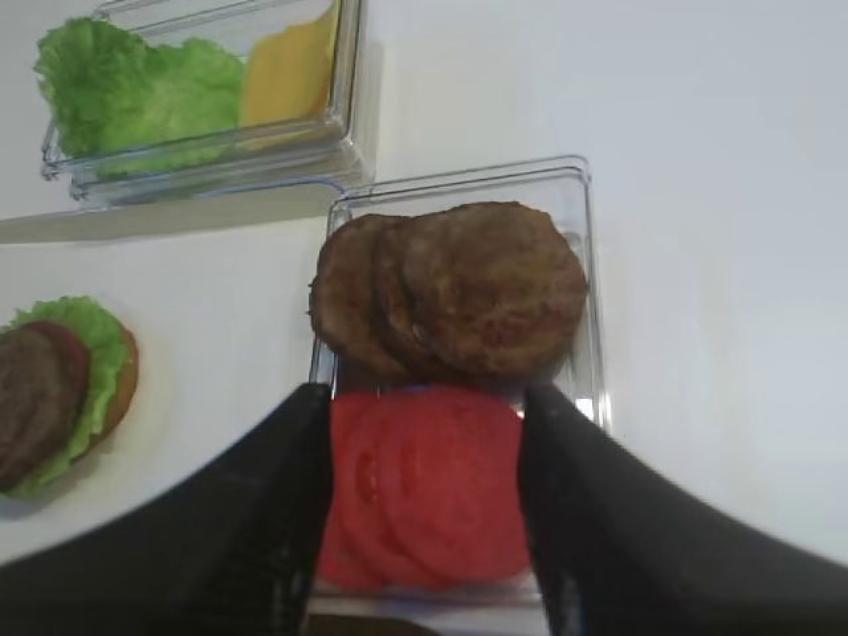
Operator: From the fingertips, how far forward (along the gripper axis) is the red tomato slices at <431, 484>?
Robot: roughly 12.2 centimeters
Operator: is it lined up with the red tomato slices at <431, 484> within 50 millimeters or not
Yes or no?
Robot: no
